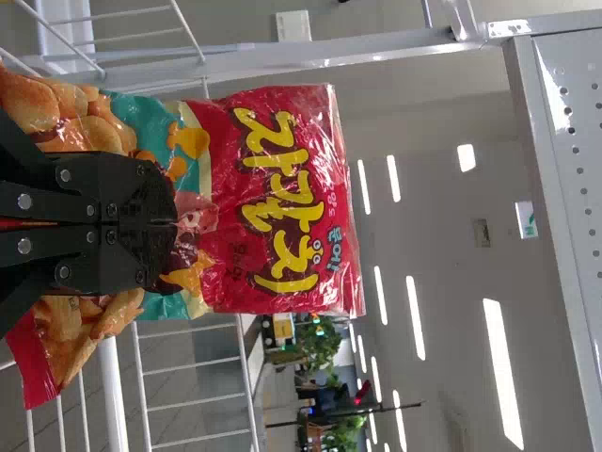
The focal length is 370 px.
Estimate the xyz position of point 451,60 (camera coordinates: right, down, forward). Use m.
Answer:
(0.547, -0.584, 1.324)

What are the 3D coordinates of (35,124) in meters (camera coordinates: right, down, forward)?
(-0.123, -0.045, 0.169)

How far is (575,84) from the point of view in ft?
0.945

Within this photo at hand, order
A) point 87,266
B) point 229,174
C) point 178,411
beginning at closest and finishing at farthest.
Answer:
1. point 87,266
2. point 229,174
3. point 178,411

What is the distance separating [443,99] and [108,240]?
4.563ft

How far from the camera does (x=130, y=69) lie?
276 millimetres

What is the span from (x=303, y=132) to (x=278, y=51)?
85 millimetres

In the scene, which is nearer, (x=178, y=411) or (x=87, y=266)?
(x=87, y=266)

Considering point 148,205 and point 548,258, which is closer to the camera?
point 148,205

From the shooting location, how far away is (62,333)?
174 mm

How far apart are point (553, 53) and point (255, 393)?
635.1 centimetres

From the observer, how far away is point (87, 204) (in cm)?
12.6

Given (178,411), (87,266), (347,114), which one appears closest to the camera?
(87,266)

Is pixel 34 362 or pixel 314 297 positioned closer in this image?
pixel 34 362

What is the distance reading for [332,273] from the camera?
24.0cm

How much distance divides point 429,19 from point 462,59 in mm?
264

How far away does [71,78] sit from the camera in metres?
0.273

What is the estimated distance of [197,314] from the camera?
0.224m

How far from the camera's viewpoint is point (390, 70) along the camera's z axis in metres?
1.321

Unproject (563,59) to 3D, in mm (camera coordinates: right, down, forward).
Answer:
(208, -129, 289)

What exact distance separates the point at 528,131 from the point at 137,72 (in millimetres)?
304

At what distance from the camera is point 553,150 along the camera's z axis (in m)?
0.284

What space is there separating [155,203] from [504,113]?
1.738 metres
